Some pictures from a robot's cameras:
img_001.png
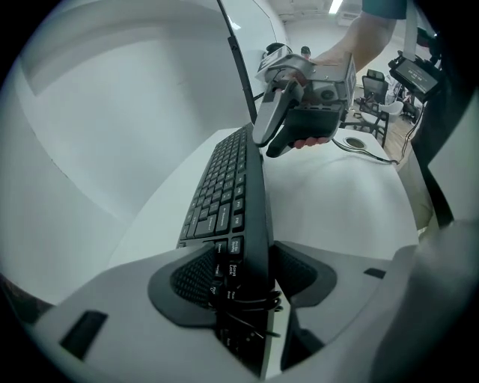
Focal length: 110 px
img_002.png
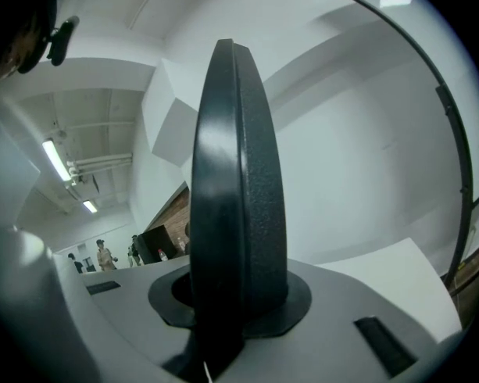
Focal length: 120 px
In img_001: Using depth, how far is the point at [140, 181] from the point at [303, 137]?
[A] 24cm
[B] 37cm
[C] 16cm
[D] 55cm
D
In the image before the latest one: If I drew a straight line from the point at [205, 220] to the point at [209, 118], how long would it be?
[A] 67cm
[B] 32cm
A
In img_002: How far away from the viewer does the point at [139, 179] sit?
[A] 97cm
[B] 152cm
B
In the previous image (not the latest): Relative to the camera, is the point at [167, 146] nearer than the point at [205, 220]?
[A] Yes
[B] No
B
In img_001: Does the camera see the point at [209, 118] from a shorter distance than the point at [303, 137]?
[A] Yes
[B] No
B
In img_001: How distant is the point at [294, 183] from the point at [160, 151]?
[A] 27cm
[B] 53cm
B
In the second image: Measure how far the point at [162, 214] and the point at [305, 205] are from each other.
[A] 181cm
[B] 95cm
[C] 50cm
A
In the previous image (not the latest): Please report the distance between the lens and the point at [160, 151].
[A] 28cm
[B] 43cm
B
